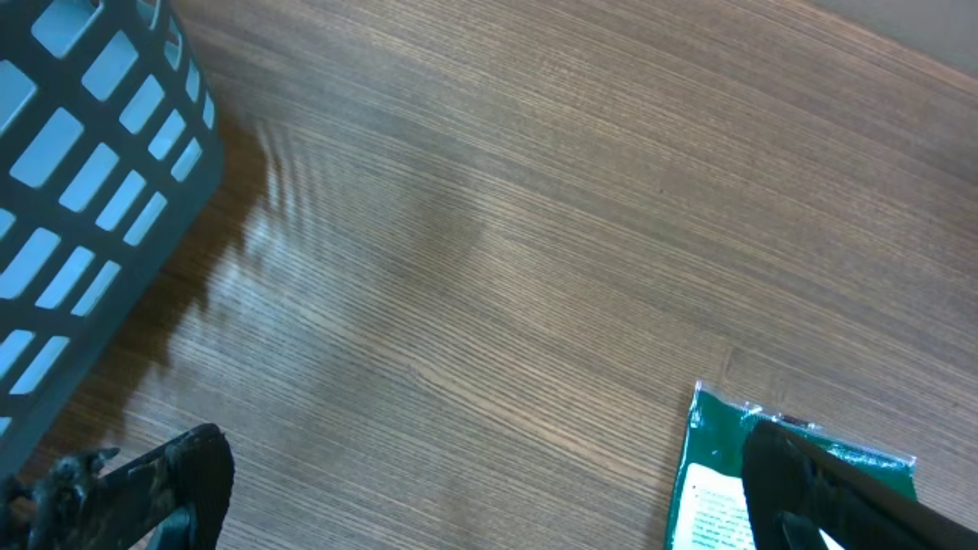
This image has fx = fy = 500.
To slide the basket at column 110, row 142 away from the centre of the photo, which side of it should you push on, left or right?
=> right
Would you be wrong to say the basket at column 110, row 142 is in neither the centre nor the right of the picture?
=> no
Would the green packet at column 708, row 509 survive a crop that discards the left half of the image?
=> yes
